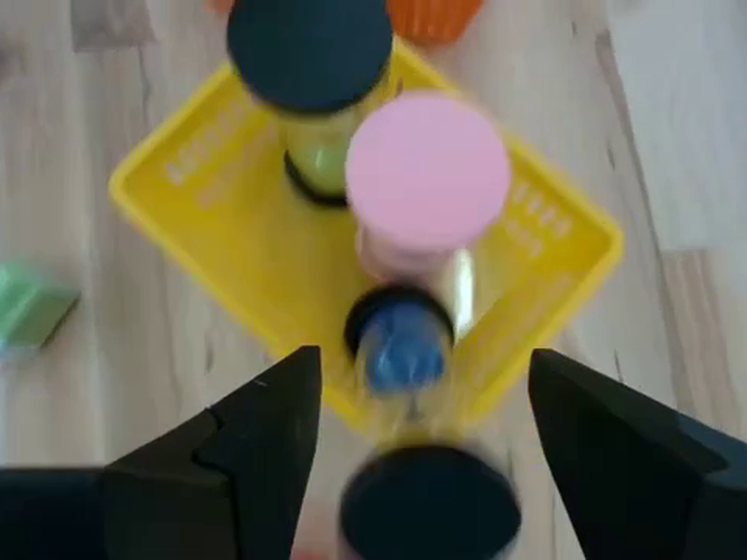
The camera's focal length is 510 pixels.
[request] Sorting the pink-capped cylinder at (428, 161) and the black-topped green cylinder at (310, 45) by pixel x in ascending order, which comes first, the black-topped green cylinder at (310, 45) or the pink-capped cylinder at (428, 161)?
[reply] The black-topped green cylinder.
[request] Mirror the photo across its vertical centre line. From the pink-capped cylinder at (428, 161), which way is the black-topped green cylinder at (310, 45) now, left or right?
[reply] Right.
